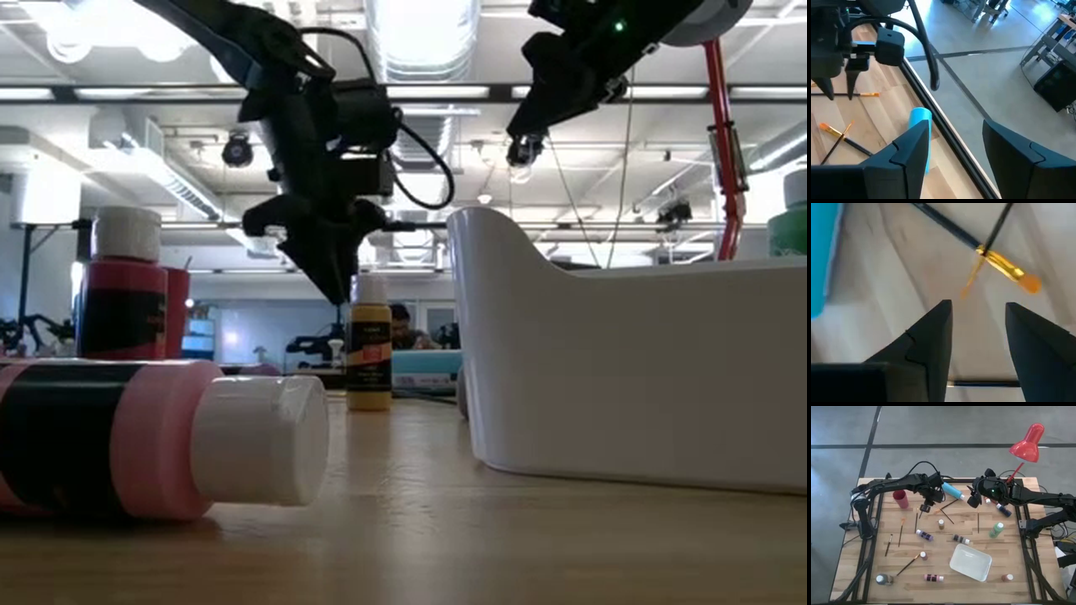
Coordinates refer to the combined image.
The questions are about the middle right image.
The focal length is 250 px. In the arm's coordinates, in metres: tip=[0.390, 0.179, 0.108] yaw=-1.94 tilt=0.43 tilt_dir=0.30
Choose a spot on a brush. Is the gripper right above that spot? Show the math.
Brush: pixel (1005, 269)
Going straight down, the gripper lands at: (1002, 290)
Gap right in the image ≈ 0.002 m
Gap up in the image ≈ 0.016 m
Image right, in the arm's axes = (cos(yaw), sin(yaw)) = (cos(-1.94), sin(-1.94)) = (-0.361, -0.933)
Image up, in the arm's axes = (-sin(yaw), cos(yaw)) = (0.933, -0.361)
Move = gap right × image right + gap up × image up = 0.002 × (-0.361, -0.933) + 0.016 × (0.933, -0.361) = (0.014, -0.008) m
New position = tip + move = (0.390, 0.179) + (0.014, -0.008) = (0.404, 0.171) m
Distance to move = √(0.014² + (-0.008)²) = 0.016 m
Lined up (within 0.02 m)? 0.016 < 0.02, so yes
